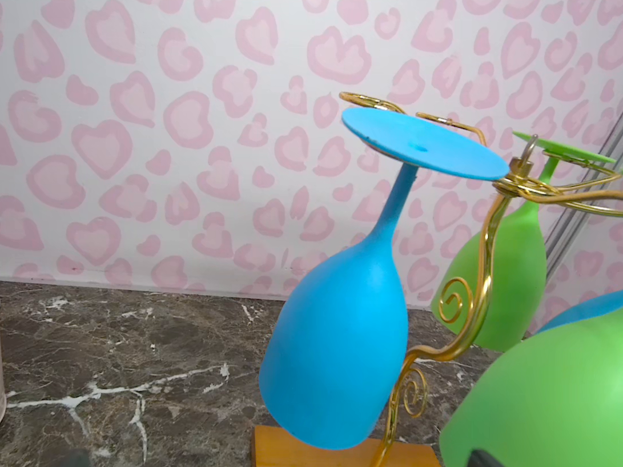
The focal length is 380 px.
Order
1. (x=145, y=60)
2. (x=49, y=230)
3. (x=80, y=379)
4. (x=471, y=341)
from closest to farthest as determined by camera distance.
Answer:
(x=471, y=341), (x=80, y=379), (x=145, y=60), (x=49, y=230)

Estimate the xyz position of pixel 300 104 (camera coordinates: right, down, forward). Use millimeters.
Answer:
(-21, -177, 577)

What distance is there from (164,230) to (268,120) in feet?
0.73

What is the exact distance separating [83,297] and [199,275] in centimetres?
17.8

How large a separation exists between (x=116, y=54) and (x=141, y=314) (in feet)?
1.04

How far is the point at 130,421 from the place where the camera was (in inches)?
14.64

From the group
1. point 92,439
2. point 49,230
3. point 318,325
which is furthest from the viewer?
point 49,230

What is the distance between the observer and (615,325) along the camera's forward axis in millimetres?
201

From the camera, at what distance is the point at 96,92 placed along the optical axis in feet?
1.54

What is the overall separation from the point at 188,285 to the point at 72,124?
0.28 m

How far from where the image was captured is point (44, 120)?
1.509ft

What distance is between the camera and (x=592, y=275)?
0.84 m

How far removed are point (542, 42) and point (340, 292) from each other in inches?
26.59

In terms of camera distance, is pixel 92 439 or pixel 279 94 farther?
pixel 279 94

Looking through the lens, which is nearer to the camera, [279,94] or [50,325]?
[50,325]

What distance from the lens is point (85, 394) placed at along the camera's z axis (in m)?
0.38

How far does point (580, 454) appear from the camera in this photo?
191mm

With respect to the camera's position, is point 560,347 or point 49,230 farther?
point 49,230

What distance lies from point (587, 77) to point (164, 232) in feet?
2.53

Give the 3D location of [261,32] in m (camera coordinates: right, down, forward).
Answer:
(-0.070, -0.249, 0.519)

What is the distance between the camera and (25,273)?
1.708 ft

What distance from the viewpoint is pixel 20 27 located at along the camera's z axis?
417 millimetres

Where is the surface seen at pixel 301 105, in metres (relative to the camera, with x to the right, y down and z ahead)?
(-0.019, -0.175, 0.578)
